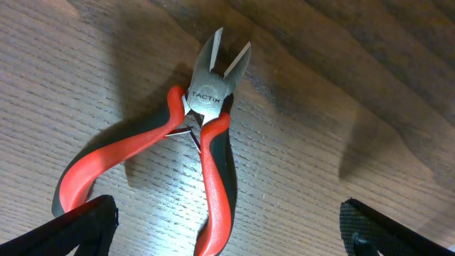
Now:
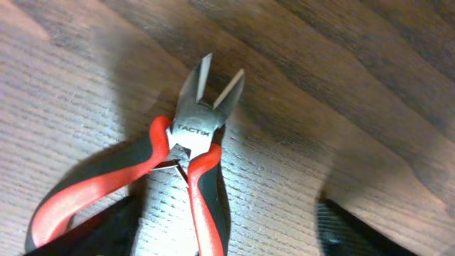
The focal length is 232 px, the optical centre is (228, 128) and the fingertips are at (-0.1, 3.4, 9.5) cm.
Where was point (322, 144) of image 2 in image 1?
[321, 115]
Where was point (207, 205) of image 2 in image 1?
[217, 168]
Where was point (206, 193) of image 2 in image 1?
[216, 156]
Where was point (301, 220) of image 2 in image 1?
[301, 188]
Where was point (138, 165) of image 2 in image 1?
[156, 130]
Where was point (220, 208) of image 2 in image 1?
[228, 173]
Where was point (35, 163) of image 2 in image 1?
[60, 133]
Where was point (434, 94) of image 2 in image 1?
[420, 67]
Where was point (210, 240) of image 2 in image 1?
[219, 201]
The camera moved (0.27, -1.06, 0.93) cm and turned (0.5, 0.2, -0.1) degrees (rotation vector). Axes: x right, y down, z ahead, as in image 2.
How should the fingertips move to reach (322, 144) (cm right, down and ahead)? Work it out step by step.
Match in image 1: (321, 115)
Lens distortion: small
Corrected for the turn = (321, 115) rotated by (-0.5, -0.2, 0.1) degrees = (320, 117)
Parallax in y = 117 - 144 = -27 px
Pixels from centre = 117 - 128 = -11 px
Depth = (focal length * move down - pixels from centre * move ahead) / parallax = (232 * (-1.06) - (-11) * 0.93) / (-27) = (-245.92 - (-10.23)) / (-27) = -235.69 / (-27) = 8.7 cm
Right of the camera = (x - centre x) * depth / focal length = (322 - 228) * 8.7 / 232 = 3.5 cm
Down from the camera = (y - centre y) * depth / focal length = (144 - 128) * 8.7 / 232 = 0.6 cm
Offset = (right, down, depth) - fingertips = (3.5, 0.6, 8.7) - (-0.1, 3.4, 9.5) = (3.6, -2.8, -0.8) cm
Between the fingers? no
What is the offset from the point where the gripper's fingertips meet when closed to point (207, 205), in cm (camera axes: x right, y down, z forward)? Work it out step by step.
Match in image 1: (217, 168)
Lens distortion: small
Corrected for the turn = (217, 168) rotated by (-0.5, -0.2, 0.1) degrees = (216, 170)
Parallax in y = 170 - 205 = -35 px
Pixels from centre = 170 - 128 = 42 px
Depth = (focal length * move down - pixels from centre * move ahead) / parallax = (232 * (-1.06) - 42 * 0.93) / (-35) = (-245.92 - 39.06) / (-35) = -284.98 / (-35) = 8.1 cm
Right of the camera = (x - centre x) * depth / focal length = (207 - 228) * 8.1 / 232 = -0.7 cm
Down from the camera = (y - centre y) * depth / focal length = (205 - 128) * 8.1 / 232 = 2.7 cm
Offset = (right, down, depth) - fingertips = (-0.7, 2.7, 8.1) - (-0.1, 3.4, 9.5) = (-0.6, -0.7, -1.4) cm
Between the fingers? maybe
